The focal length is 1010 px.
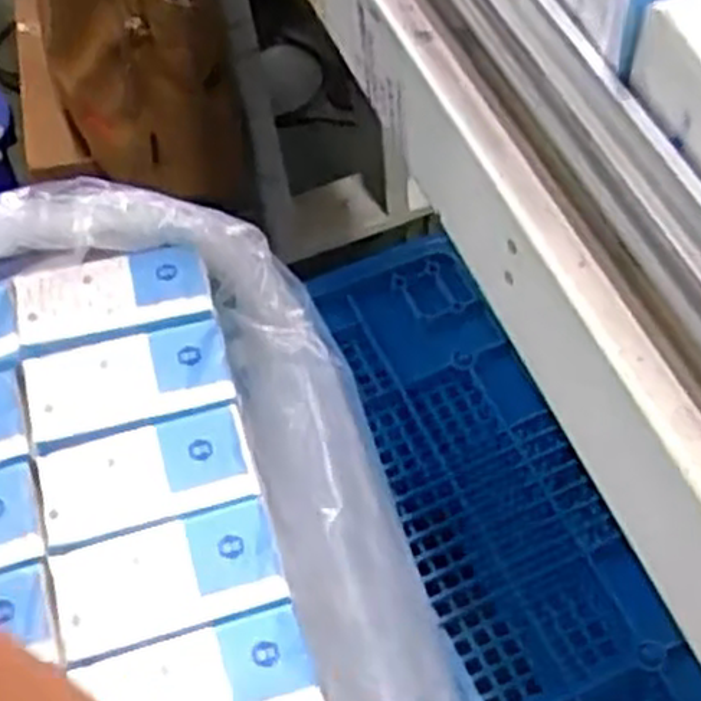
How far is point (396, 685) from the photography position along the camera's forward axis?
0.529 meters

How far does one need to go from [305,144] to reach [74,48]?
0.649m

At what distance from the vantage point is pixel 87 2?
101.8 centimetres

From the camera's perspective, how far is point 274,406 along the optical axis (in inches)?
24.19

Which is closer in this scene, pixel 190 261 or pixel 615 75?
pixel 615 75

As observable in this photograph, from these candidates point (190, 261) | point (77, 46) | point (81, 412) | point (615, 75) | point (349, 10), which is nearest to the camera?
point (615, 75)

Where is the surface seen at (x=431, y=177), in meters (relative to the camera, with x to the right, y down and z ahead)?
(0.041, -0.087, 0.516)

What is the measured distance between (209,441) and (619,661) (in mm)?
312

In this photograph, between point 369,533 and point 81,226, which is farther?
point 81,226

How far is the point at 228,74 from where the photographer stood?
1010mm

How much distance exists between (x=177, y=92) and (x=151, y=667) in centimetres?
68.1

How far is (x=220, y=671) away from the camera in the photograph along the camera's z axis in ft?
1.654

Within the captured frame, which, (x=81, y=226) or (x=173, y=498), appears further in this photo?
(x=81, y=226)

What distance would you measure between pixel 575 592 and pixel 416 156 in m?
0.340

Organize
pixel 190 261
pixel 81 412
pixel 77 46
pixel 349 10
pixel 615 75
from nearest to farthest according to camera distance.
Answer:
pixel 615 75 → pixel 349 10 → pixel 81 412 → pixel 190 261 → pixel 77 46

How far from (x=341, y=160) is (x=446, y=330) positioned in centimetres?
86.2

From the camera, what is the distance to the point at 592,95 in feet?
1.234

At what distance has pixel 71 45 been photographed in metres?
1.066

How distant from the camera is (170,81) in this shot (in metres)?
1.018

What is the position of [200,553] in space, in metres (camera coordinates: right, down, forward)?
(-0.081, 0.109, 0.539)

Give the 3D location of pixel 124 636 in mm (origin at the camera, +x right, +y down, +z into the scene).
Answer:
(-117, 148, 516)

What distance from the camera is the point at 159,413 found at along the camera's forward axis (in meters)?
0.592

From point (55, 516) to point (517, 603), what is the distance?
12.69 inches
